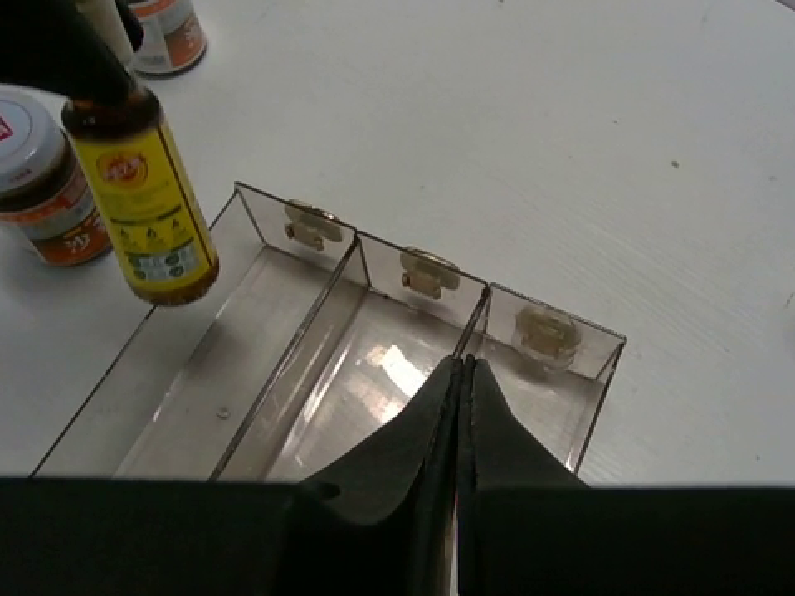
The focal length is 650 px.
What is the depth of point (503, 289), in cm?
35.1
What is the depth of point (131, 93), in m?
0.242
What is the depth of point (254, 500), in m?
0.033
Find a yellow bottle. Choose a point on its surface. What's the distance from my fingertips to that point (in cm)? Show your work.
Where the fingertips would meet: pixel (464, 374), depth ≈ 14.9 cm
Yellow bottle: pixel (145, 193), depth ≈ 26.2 cm
Forward = object depth − fingertip depth = 26.2 − 14.9 = 11.3 cm
Right of the fingertips ≈ -13.5 cm
Down from the fingertips ≈ -6.1 cm
Total distance = √(forward² + right² + down²) = √(11.3² + (-13.5)² + (-6.1)²) = 18.6 cm
